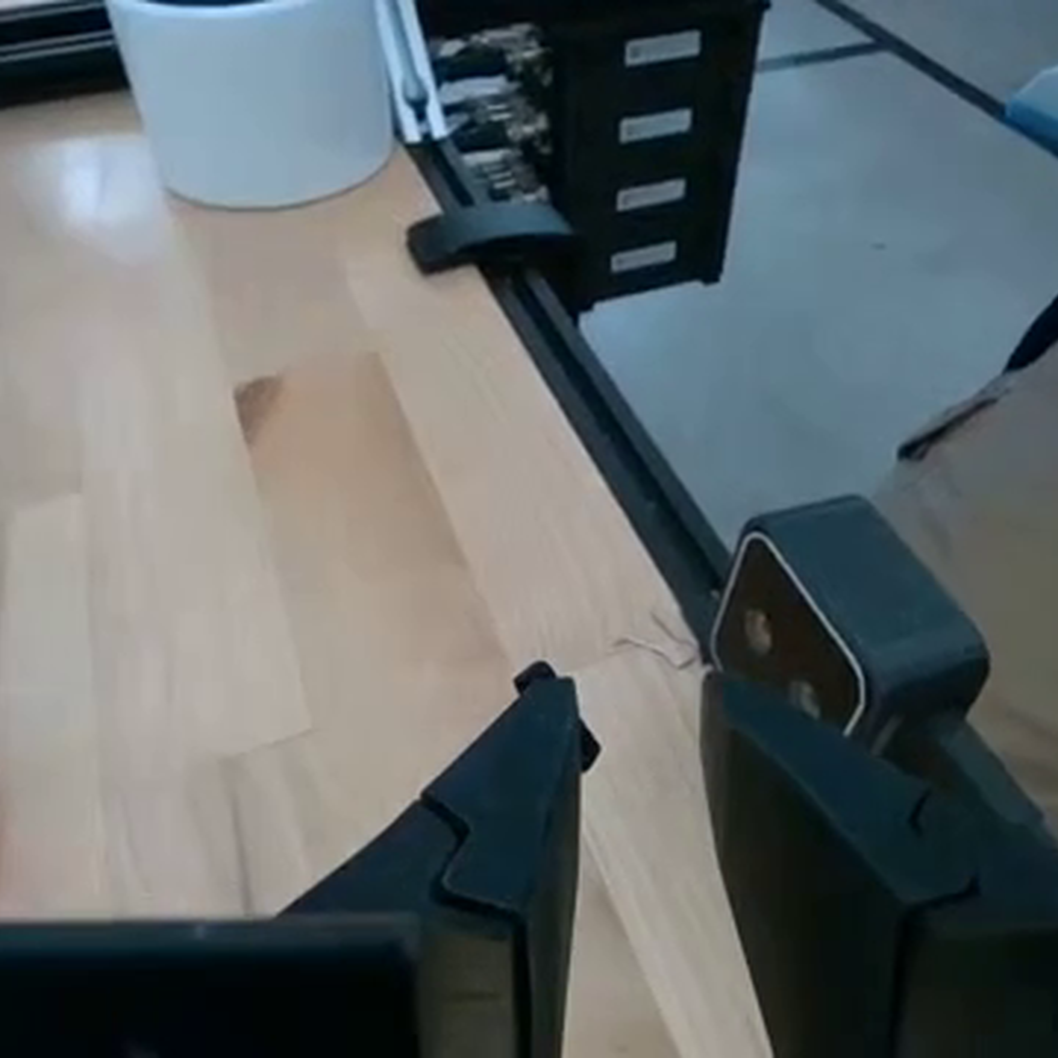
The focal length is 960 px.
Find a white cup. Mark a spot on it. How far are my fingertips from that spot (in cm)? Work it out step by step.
Where the fingertips would meet: at (630, 706), depth ≈ 11.0 cm
White cup: at (257, 86), depth ≈ 34.0 cm
Forward = object depth − fingertip depth = 34.0 − 11.0 = 23.0 cm
Right of the fingertips ≈ -11.3 cm
Down from the fingertips ≈ -18.2 cm
Distance = √(forward² + right² + down²) = √(23.0² + (-11.3)² + (-18.2)²) = 31.4 cm
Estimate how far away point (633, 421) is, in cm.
28.2
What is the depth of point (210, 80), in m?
0.337
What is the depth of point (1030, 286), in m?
1.629
